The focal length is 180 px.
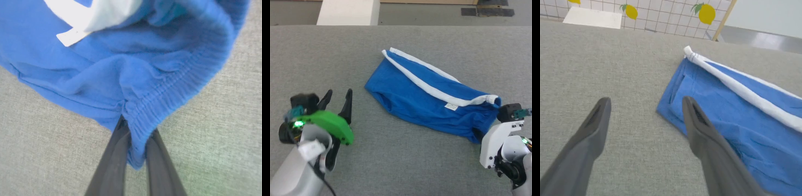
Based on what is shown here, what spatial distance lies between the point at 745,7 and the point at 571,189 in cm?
118.9

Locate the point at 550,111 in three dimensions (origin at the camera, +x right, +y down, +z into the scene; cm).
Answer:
(-12.6, 1.4, 17.3)

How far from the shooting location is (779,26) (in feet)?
3.82

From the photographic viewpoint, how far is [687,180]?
0.18 meters

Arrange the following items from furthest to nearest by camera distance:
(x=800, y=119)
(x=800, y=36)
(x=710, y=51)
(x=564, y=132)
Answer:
(x=800, y=36)
(x=710, y=51)
(x=800, y=119)
(x=564, y=132)

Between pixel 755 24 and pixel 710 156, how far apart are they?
123.5cm

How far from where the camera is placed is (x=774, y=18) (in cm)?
111.3

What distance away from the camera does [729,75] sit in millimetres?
265

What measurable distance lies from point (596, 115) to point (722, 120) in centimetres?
16.2

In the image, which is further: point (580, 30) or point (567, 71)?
point (580, 30)

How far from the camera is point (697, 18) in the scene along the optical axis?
84.0 centimetres

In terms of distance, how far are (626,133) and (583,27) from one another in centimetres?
22.3

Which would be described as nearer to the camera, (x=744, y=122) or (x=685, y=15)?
(x=744, y=122)

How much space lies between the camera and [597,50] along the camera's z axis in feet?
0.84

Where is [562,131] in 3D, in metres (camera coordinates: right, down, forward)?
(-0.107, 0.033, 0.165)

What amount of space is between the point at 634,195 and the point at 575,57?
0.19 m

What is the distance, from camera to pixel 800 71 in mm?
380

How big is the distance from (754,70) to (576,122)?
294 millimetres

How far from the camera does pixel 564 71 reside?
21.1cm

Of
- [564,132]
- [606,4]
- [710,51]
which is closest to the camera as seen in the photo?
[564,132]

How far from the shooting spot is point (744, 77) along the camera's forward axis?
0.27 metres

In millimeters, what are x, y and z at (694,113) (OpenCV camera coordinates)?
(11, 8, 96)

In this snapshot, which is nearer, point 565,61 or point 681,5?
point 565,61
